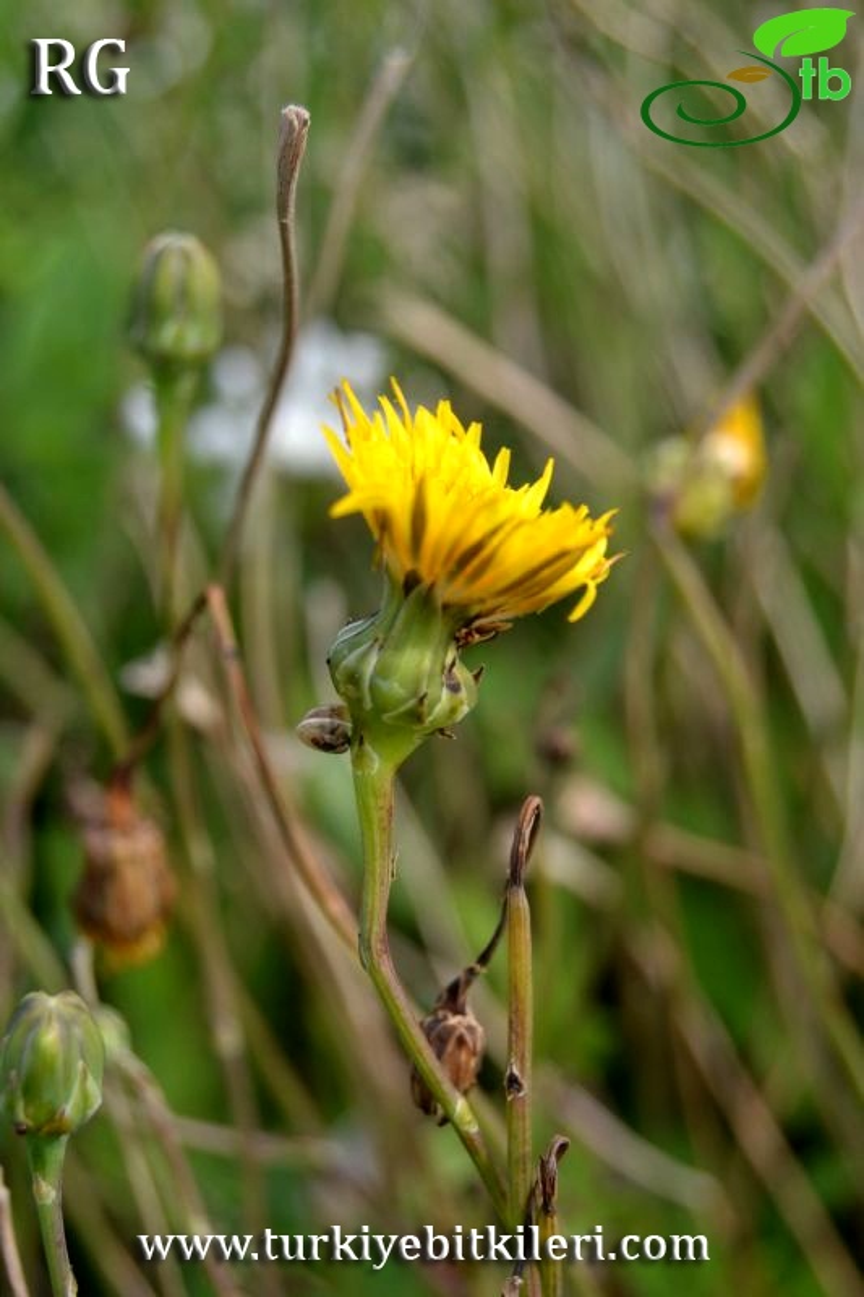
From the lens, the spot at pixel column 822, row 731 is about three hundred thirty-seven millimetres away.
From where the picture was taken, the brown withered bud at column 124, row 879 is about two hundred fifty millimetres away.
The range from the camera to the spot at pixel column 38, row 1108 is one hundred eighty-one millimetres.
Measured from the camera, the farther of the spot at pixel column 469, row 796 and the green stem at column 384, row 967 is the spot at pixel column 469, row 796.
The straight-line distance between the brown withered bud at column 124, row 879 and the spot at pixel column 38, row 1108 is seventy millimetres.
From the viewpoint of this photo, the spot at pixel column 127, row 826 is two hundred fifty-two millimetres away.
